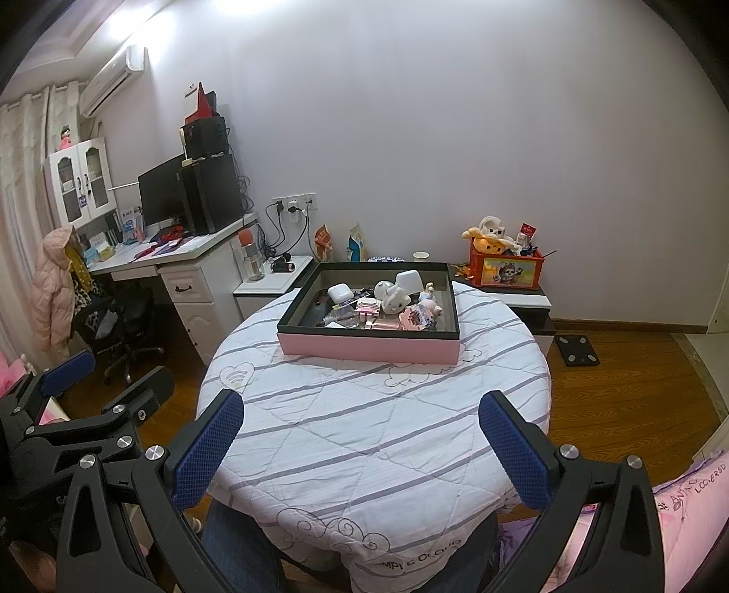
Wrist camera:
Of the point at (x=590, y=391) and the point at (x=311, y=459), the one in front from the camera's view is the point at (x=311, y=459).
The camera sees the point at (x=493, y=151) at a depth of 108.1 cm.
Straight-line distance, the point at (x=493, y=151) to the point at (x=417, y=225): 53.5 cm.
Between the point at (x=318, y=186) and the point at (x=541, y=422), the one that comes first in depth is the point at (x=541, y=422).
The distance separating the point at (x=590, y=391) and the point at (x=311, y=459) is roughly 144.3 cm.
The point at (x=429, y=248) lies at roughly 139.5 cm from the camera.
